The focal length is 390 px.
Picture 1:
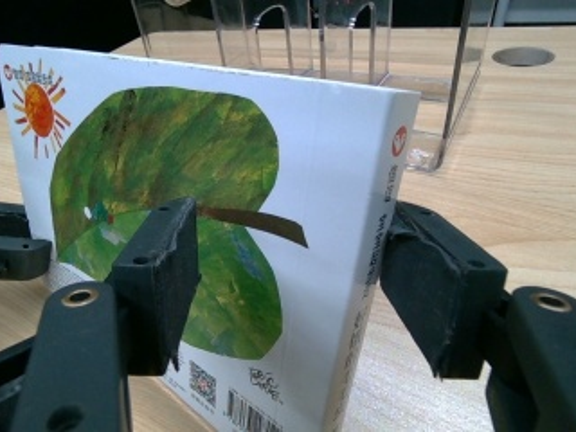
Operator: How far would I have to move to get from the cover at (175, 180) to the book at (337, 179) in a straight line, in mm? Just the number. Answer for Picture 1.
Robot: 53
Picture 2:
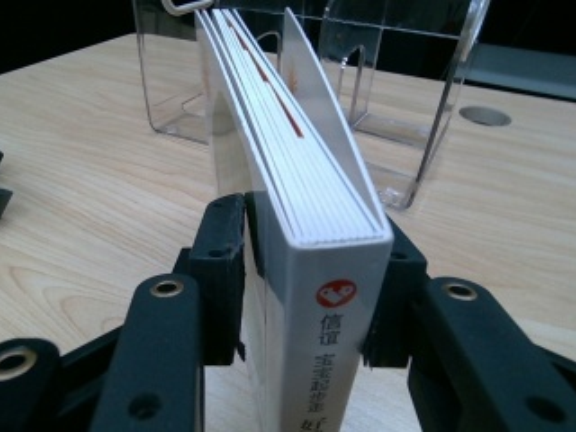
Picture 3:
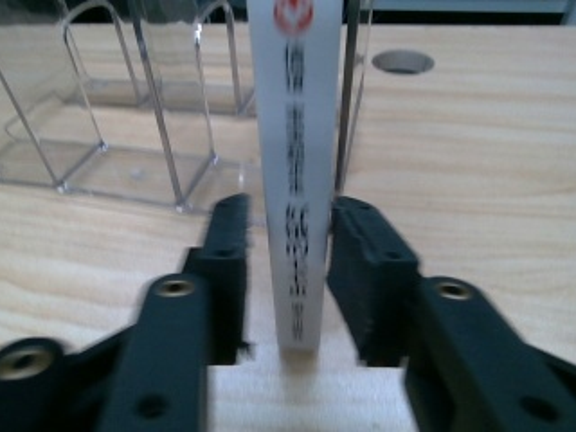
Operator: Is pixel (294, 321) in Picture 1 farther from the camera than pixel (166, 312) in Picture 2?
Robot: yes
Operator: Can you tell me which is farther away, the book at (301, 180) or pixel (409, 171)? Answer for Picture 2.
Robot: pixel (409, 171)
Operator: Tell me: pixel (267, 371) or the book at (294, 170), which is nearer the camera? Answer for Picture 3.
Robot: book at (294, 170)
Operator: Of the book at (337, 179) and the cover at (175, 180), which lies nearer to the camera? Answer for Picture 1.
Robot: book
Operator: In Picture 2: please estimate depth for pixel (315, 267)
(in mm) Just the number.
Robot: 64
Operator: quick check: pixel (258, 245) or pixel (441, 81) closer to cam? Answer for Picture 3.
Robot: pixel (258, 245)
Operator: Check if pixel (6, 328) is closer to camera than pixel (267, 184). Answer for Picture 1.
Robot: no
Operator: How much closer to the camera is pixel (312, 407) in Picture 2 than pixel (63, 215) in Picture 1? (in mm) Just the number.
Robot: 88
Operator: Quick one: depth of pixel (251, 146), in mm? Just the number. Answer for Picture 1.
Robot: 91
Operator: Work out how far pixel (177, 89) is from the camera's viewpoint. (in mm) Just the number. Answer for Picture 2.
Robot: 362
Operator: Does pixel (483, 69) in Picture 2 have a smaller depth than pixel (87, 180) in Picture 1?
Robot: no
